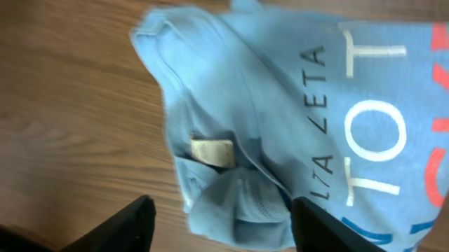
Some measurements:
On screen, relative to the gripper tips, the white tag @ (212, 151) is higher.
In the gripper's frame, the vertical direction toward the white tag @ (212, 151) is down.
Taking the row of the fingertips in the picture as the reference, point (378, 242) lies below it.
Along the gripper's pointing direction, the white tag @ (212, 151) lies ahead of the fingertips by 9.5 centimetres.
